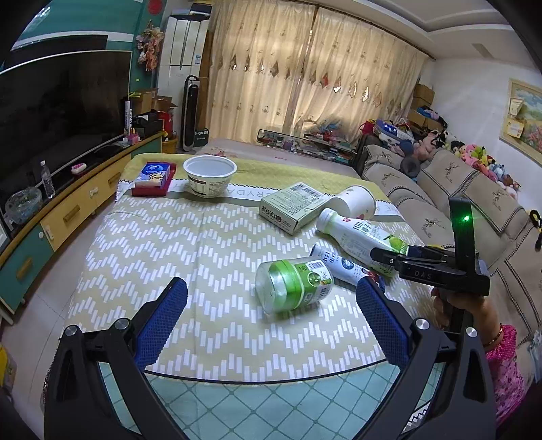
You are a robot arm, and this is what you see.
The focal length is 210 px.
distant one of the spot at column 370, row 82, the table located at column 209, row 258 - the spot at column 370, row 82
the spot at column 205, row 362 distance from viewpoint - 6.0 inches
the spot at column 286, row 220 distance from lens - 12.3 inches
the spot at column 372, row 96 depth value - 87.2 inches
